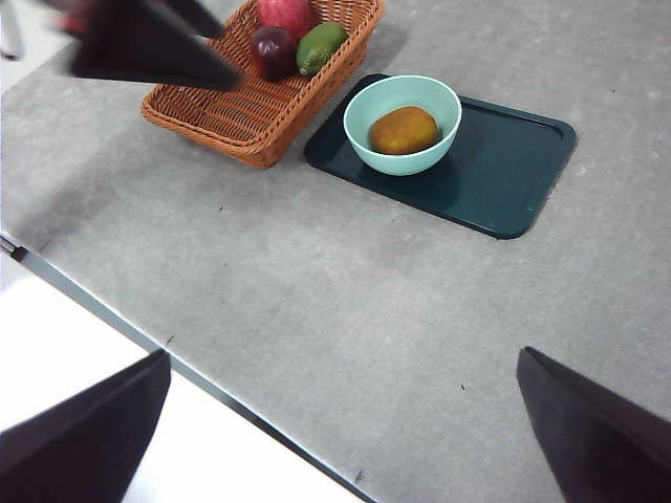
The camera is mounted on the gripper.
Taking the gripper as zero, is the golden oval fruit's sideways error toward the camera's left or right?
right

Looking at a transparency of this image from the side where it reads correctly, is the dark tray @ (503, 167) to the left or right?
right

